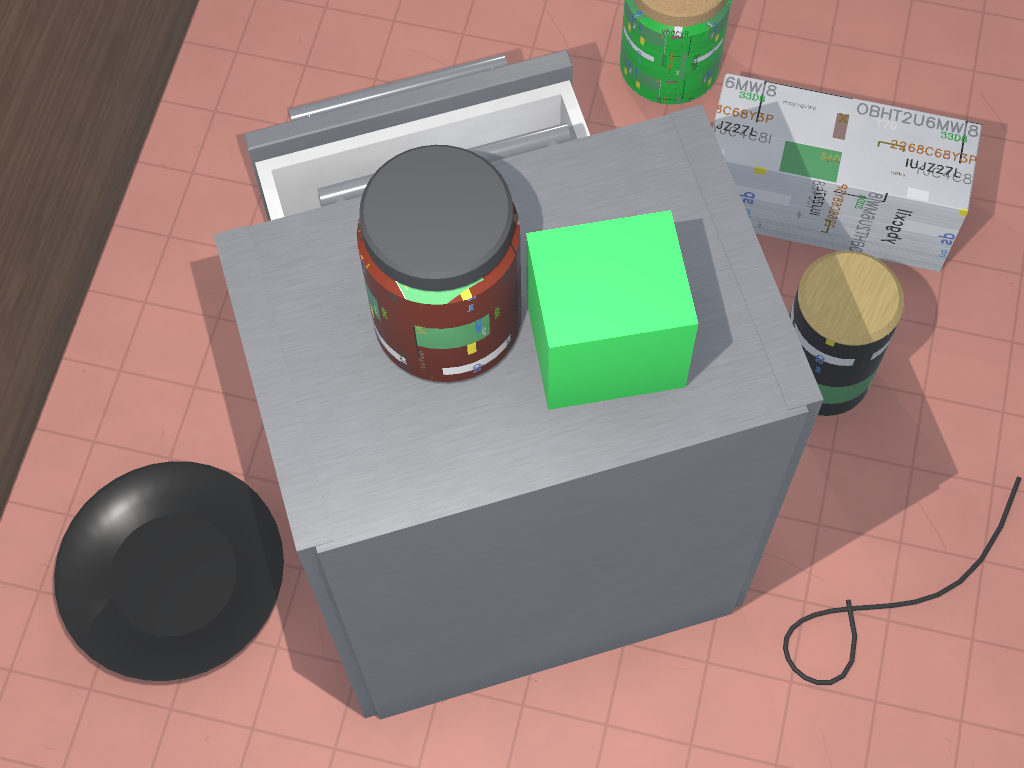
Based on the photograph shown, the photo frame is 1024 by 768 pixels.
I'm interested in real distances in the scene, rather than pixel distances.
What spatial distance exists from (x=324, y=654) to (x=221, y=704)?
0.236ft

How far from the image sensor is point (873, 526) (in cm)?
112.0

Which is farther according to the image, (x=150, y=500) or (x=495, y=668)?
(x=150, y=500)

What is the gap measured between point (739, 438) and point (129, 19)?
1017 millimetres

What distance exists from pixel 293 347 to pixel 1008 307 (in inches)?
23.24

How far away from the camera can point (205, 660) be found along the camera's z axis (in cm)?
107.3

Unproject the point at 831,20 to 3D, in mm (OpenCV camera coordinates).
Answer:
(242, -276, 1284)

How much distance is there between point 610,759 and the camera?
106.0 centimetres

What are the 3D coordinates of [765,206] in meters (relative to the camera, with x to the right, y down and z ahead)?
(0.176, -0.123, 1.173)

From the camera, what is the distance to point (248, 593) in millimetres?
1096

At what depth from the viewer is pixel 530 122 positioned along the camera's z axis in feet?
3.438

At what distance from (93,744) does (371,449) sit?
0.399m

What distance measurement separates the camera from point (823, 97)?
1.153 metres

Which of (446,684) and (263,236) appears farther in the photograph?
(446,684)

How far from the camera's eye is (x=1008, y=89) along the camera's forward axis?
1.257m

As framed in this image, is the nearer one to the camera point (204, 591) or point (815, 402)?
point (815, 402)

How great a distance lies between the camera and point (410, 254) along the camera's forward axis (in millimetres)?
704
